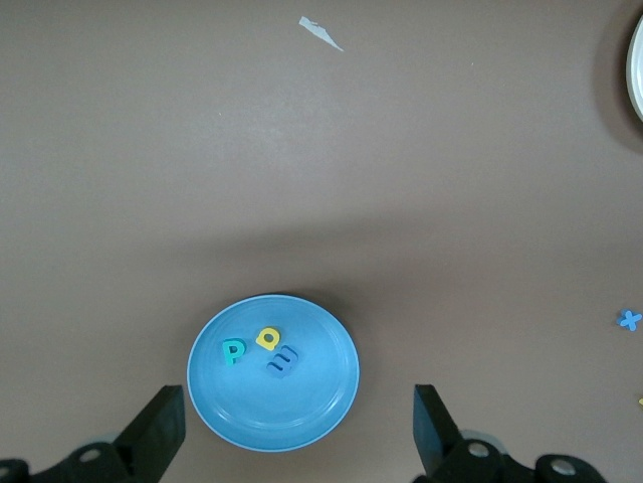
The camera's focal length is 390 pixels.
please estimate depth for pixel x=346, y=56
Around 414 millimetres.
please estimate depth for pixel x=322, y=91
Around 419 millimetres.
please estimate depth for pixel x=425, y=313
Around 476 millimetres.
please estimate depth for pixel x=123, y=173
Around 418 millimetres.
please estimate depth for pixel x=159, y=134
Around 414 millimetres.
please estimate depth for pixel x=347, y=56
Around 414 millimetres.
